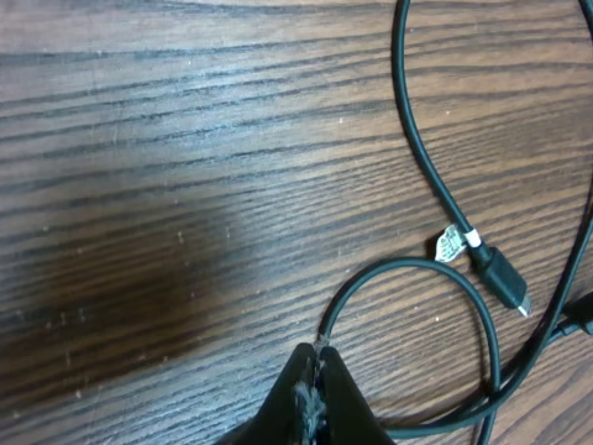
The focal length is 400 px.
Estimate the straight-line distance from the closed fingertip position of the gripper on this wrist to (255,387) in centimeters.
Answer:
3.4

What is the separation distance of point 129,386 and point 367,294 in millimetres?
74

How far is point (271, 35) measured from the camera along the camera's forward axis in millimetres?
117

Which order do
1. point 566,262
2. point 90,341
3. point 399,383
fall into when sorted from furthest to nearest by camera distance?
point 566,262 > point 399,383 > point 90,341

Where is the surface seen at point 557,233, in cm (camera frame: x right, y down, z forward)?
(10.6, 0.4, 15.5)

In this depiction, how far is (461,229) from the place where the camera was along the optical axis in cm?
13.6

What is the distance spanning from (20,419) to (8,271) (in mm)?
37

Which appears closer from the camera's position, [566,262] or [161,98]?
[161,98]

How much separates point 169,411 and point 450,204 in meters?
0.11

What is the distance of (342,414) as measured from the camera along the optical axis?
2.42 inches

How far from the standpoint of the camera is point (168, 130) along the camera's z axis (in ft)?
0.36

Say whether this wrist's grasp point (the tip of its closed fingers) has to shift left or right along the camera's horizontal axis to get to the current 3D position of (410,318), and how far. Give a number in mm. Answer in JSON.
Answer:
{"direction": "right", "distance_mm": 34}

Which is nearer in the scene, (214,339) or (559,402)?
(214,339)

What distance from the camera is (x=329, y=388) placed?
0.229 ft

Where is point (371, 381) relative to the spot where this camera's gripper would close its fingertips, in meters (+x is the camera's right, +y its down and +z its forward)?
(0.020, 0.019, 0.037)

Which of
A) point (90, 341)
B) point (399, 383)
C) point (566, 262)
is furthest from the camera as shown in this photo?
point (566, 262)

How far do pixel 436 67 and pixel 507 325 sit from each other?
0.10m

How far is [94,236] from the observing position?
0.11 meters

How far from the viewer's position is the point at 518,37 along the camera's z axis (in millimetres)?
144

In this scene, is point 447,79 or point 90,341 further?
point 447,79

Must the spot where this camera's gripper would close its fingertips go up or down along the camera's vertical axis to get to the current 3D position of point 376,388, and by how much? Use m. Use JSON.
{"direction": "down", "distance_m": 0.022}

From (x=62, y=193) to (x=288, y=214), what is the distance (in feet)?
0.19

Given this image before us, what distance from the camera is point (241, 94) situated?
0.12 meters

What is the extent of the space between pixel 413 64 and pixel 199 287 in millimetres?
98

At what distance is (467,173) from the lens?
140 mm

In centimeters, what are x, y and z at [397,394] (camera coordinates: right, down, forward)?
(3.5, 5.9, 13.6)

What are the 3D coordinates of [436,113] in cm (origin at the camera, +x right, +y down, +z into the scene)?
(4.8, -3.8, 13.5)
